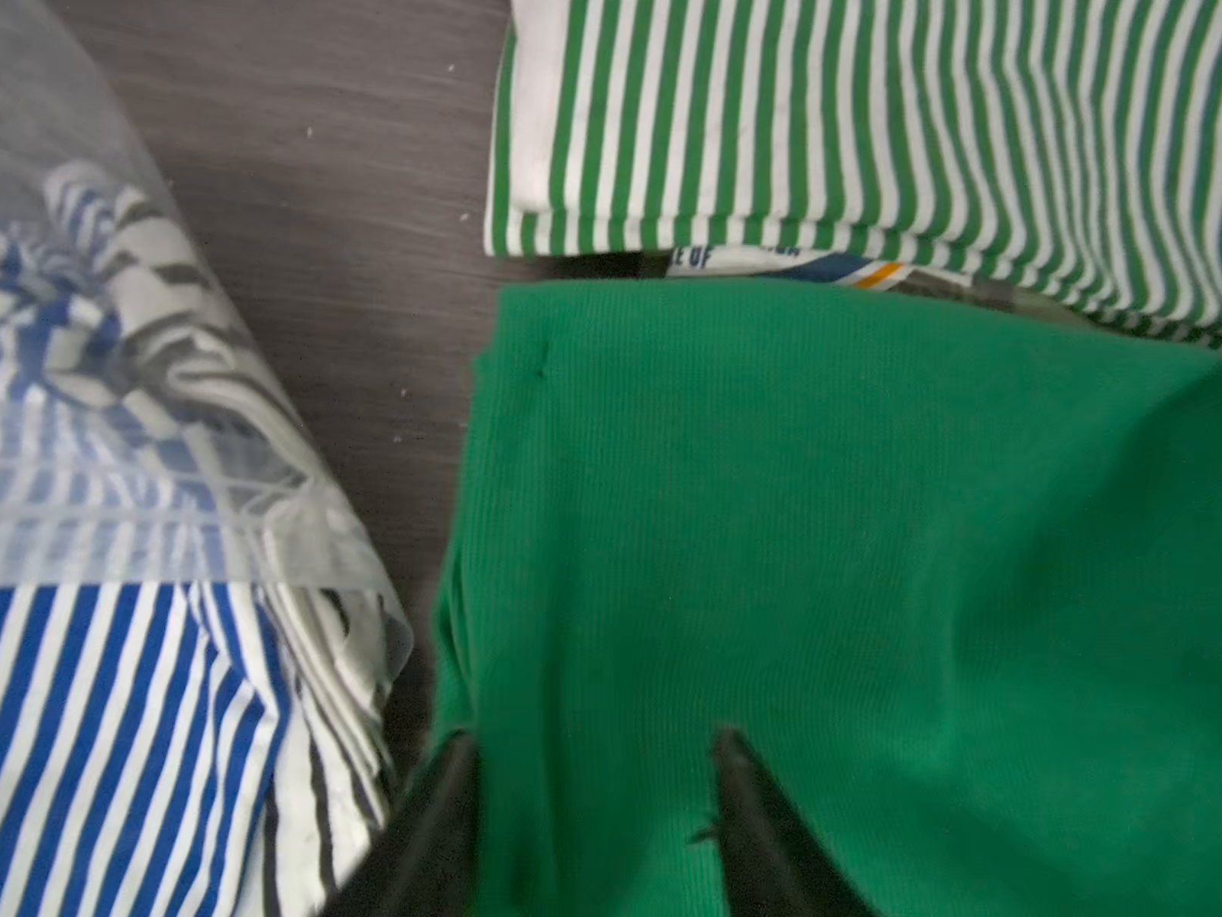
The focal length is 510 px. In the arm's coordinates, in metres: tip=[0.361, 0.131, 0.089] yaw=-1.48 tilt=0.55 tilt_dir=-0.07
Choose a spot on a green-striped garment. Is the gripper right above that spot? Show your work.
Green-striped garment: pixel (1083, 150)
Where the gripper would land: (598, 644)
Offset right in the picture ≈ 0.144 m
Offset up in the picture ≈ 0.143 m
Picture right, in the arm's axes = (cos(yaw), sin(yaw)) = (cos(-1.48), sin(-1.48)) = (0.091, -0.996)
Picture up, in the arm's axes = (-sin(yaw), cos(yaw)) = (0.996, 0.091)
Move = offset right × picture right + offset up × picture up = 0.144 × (0.091, -0.996) + 0.143 × (0.996, 0.091) = (0.156, -0.130) m
Goal = tip + move = (0.361, 0.131) + (0.156, -0.130) = (0.517, 0.001) m
Distance to move = √(0.156² + (-0.130)²) = 0.203 m
Lined up (within 0.02 m)? 0.203 ≥ 0.02, so no
